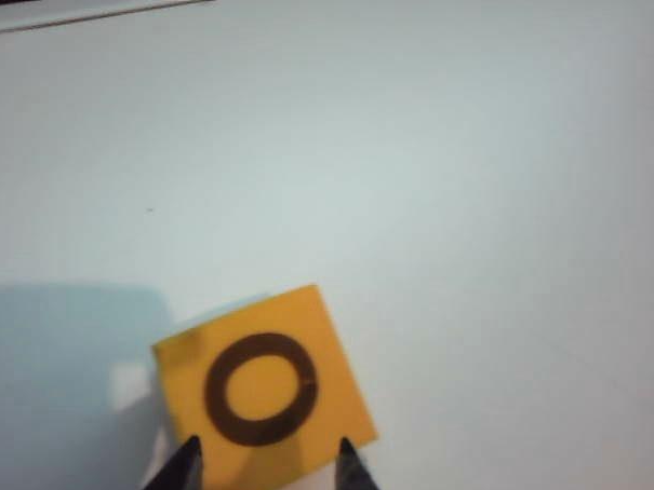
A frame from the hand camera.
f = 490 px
Q: Need depth of the yellow block from the camera. Use centimetres. Number only.
A: 13
Q: Is the closest approach of the TCP's axis to the yellow block within 3 cm? Yes or no?
A: Yes
